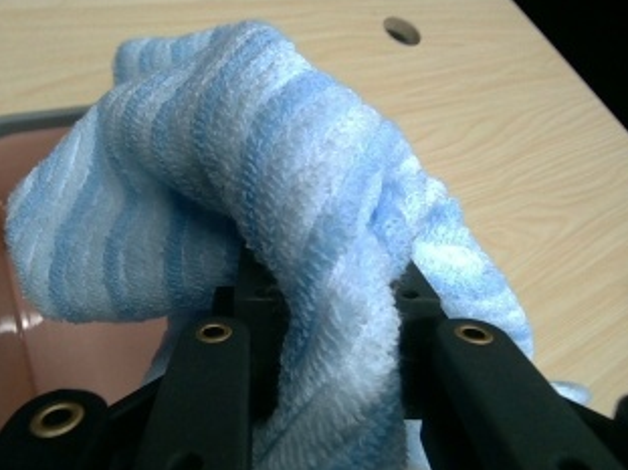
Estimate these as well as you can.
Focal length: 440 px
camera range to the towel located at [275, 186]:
8.3 centimetres
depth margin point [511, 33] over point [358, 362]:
55.3 centimetres
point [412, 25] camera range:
54.7 centimetres
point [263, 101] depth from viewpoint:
8.8 centimetres
